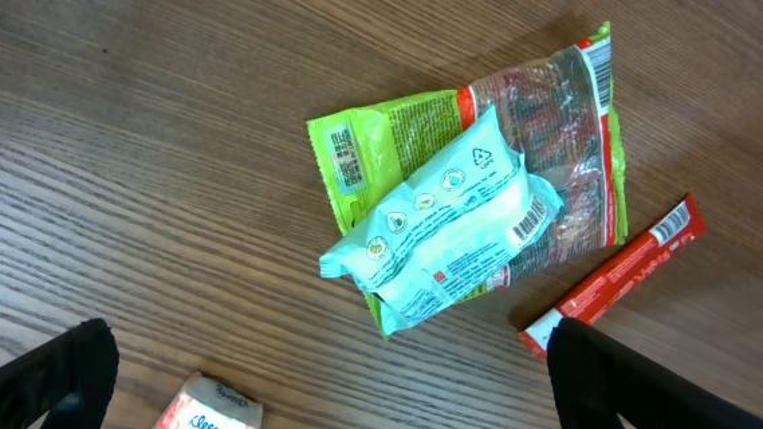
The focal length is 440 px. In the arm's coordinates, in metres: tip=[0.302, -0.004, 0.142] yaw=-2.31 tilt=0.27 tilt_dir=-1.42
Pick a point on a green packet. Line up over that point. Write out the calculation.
Green packet: pixel (374, 141)
Spot straight below the gripper: (286, 180)
Gap right in the image ≈ 0.046 m
Gap up in the image ≈ 0.023 m
Image right, in the arm's axes = (cos(yaw), sin(yaw)) = (cos(-2.31), sin(-2.31)) = (-0.674, -0.739)
Image up, in the arm's axes = (-sin(yaw), cos(yaw)) = (0.739, -0.674)
Move = gap right * image right + gap up * image up = 0.046 * (-0.674, -0.739) + 0.023 * (0.739, -0.674) = (-0.014, -0.049) m
New position = tip + move = (0.302, -0.004) + (-0.014, -0.049) = (0.288, -0.053) m
Length of the move = sqrt((-0.014)^2 + (-0.049)^2) = 0.051 m
Lined up already (within 0.02 m)? 0.051 >= 0.02, so no
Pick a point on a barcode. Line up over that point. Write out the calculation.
Barcode: pixel (675, 221)
Spot straight below the gripper: (286, 180)
Gap right in the image ≈ 0.263 m
Gap up in the image ≈ -0.035 m
Image right, in the arm's axes = (cos(yaw), sin(yaw)) = (cos(-2.31), sin(-2.31)) = (-0.674, -0.739)
Image up, in the arm's axes = (-sin(yaw), cos(yaw)) = (0.739, -0.674)
Move = gap right * image right + gap up * image up = 0.263 * (-0.674, -0.739) + (-0.035) * (0.739, -0.674) = (-0.203, -0.171) m
New position = tip + move = (0.302, -0.004) + (-0.203, -0.171) = (0.099, -0.175) m
Length of the move = sqrt((-0.203)^2 + (-0.171)^2) = 0.265 m
Lined up already (within 0.02 m)? 0.265 >= 0.02, so no
